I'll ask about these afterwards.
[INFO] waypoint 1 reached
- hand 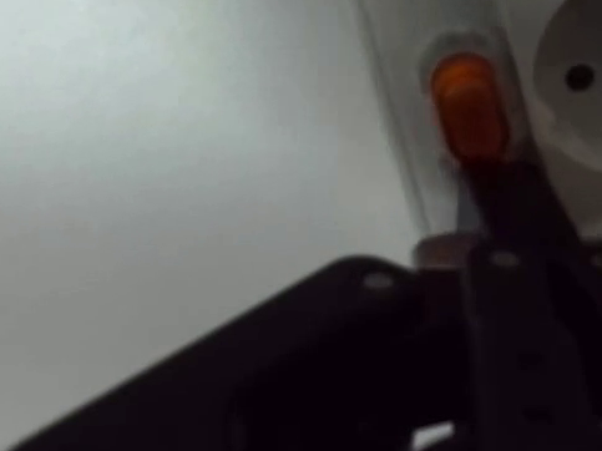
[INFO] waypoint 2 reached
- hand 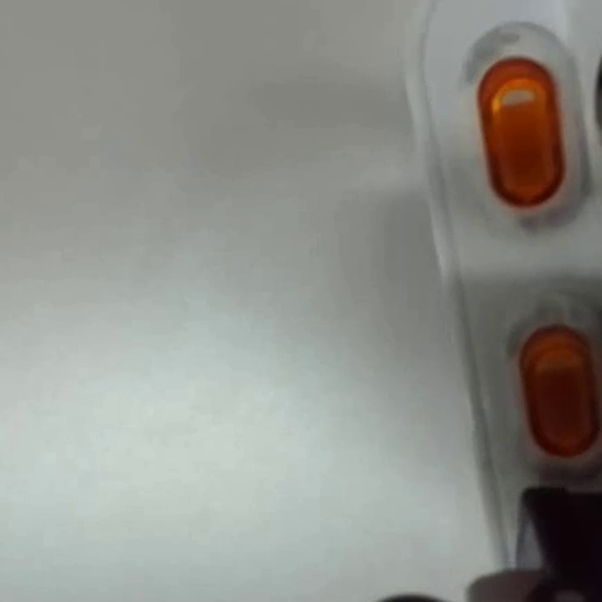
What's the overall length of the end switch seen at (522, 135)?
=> 23mm
